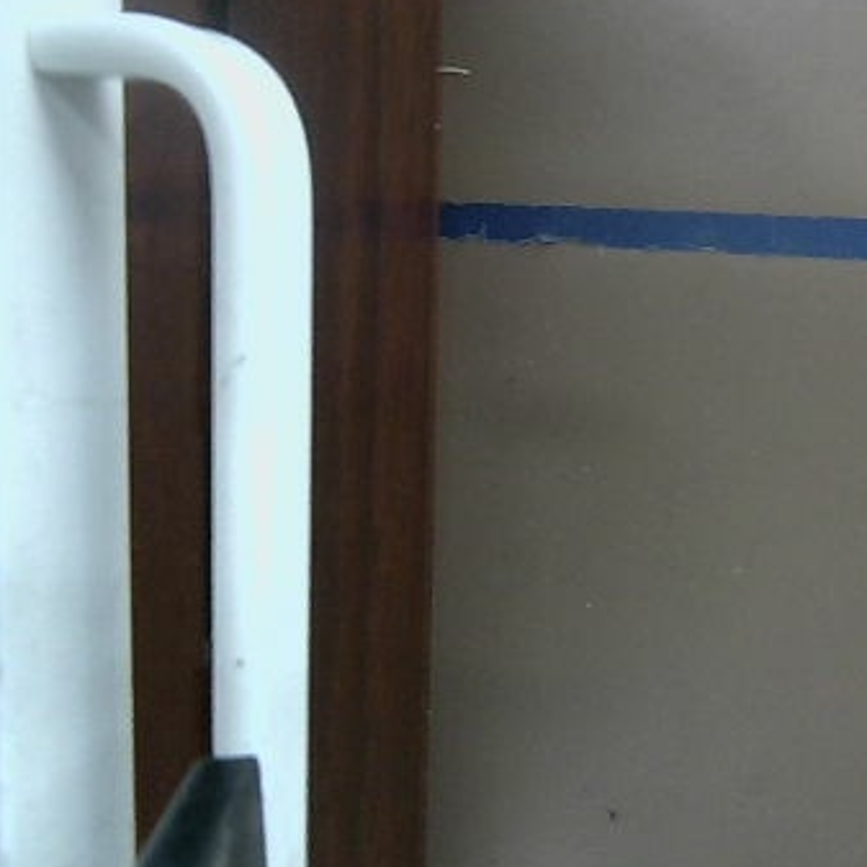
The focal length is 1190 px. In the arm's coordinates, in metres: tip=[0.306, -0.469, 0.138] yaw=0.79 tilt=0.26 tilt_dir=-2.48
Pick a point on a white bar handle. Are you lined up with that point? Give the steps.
White bar handle: at (47, 32)
Spot straight below the gripper: (726, 543)
Offset right in the picture ≈ -0.065 m
Offset up in the picture ≈ 0.099 m
Picture right, in the arm's axes = (cos(yaw), sin(yaw)) = (cos(0.79), sin(0.79)) = (0.704, 0.710)
Picture up, in the arm's axes = (-sin(yaw), cos(yaw)) = (-0.710, 0.704)
Move = offset right × picture right + offset up × picture up = -0.065 × (0.704, 0.710) + 0.099 × (-0.710, 0.704) = (-0.116, 0.024) m
New position = tip + move = (0.306, -0.469) + (-0.116, 0.024) = (0.190, -0.445) m
Length of the move = √((-0.116)² + 0.024²) = 0.118 m
Lined up (within 0.02 m)? 0.118 ≥ 0.02, so no
